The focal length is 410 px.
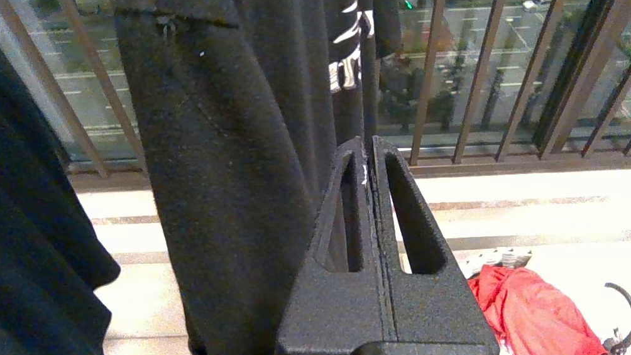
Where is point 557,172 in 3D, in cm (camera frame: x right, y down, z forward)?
(71.6, -1.6, 117.2)

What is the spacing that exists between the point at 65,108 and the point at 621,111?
153.5 cm

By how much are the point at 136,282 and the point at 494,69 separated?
1.285m

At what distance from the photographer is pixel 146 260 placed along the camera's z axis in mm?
1419

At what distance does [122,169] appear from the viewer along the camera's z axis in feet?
4.200

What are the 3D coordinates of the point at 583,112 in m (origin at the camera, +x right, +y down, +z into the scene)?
(0.757, -0.185, 1.108)

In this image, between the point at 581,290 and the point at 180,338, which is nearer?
the point at 581,290

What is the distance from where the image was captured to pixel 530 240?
1.392 m

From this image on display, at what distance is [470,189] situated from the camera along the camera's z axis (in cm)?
121.6

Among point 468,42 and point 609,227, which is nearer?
point 468,42

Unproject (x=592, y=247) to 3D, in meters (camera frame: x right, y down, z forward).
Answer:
(0.960, 0.241, 1.368)

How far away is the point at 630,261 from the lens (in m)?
1.321

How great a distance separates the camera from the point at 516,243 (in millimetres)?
1399

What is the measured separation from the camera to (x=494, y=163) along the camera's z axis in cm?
120.7

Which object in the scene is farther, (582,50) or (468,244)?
(468,244)

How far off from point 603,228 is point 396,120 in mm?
834

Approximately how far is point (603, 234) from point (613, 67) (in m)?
0.630

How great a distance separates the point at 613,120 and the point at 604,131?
40mm

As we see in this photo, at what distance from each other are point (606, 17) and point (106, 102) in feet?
4.146

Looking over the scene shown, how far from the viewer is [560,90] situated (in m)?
1.065

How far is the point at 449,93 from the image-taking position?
1086mm
